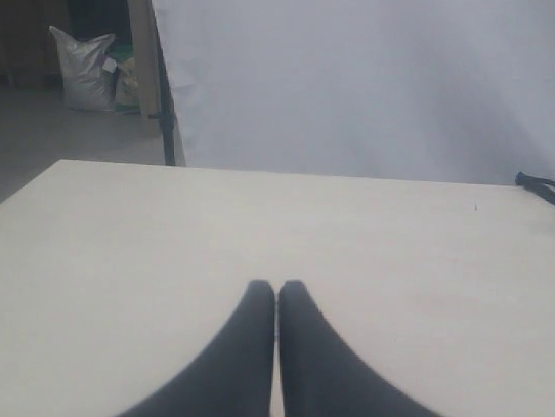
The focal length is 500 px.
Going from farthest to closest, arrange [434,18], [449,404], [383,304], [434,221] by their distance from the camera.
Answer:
[434,18] → [434,221] → [383,304] → [449,404]

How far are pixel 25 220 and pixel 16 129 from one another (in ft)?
7.092

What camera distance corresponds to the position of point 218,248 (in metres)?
0.509

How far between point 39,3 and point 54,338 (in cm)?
288.8

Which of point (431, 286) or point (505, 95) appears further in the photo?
point (505, 95)

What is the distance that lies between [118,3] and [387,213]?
2549 millimetres

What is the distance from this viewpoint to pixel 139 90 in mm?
2332

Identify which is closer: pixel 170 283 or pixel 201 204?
pixel 170 283

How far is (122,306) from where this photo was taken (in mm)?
424

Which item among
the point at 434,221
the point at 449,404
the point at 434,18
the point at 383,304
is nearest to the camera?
the point at 449,404

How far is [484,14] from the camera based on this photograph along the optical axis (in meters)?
0.776

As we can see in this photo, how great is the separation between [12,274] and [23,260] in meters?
0.022

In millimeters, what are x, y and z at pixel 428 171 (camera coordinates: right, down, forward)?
(268, -66, 894)

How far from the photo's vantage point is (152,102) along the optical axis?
2.328 metres

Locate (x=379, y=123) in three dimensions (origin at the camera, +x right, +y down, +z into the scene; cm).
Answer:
(17.7, -14.8, 87.1)

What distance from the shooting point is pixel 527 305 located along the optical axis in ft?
1.447

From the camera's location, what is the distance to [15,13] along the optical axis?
2.776 meters

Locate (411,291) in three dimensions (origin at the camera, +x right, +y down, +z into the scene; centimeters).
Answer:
(11.9, 7.3, 45.1)

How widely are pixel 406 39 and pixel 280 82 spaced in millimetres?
219

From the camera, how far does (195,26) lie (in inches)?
34.25

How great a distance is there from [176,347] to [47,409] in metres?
0.091

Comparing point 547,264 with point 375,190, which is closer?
point 547,264

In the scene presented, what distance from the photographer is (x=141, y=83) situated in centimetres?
229.1
